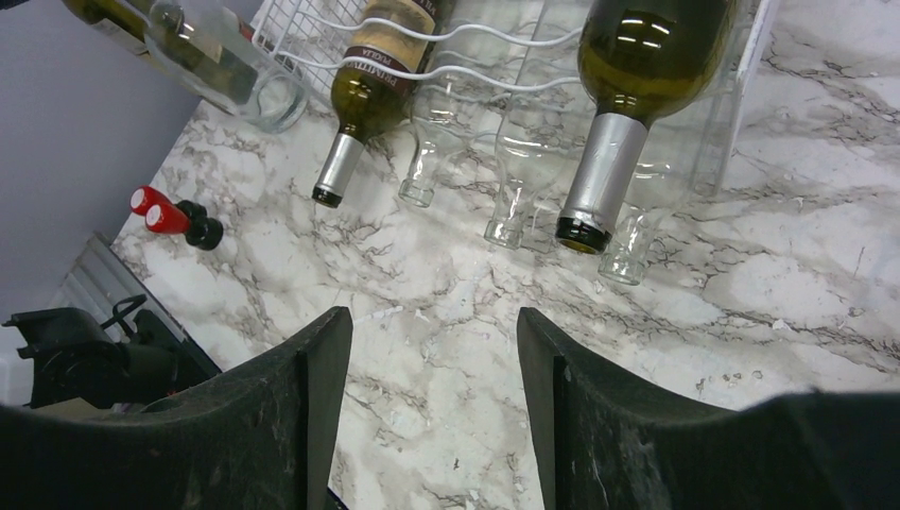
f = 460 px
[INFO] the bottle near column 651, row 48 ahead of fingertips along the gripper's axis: 6 inches
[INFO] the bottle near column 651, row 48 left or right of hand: right
